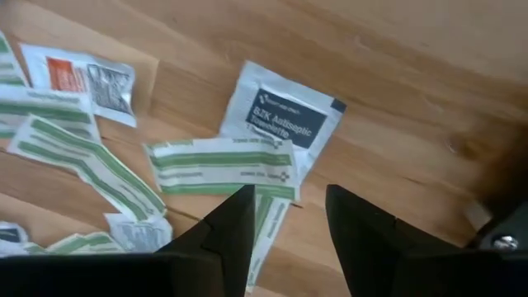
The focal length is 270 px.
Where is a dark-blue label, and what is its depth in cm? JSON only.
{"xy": [283, 118], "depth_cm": 13.1}
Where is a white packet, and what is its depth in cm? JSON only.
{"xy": [64, 70], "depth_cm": 13.3}
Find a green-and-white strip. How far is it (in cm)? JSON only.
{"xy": [43, 143], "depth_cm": 15.5}
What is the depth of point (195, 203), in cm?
16.4
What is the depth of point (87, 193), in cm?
17.0
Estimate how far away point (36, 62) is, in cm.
13.3
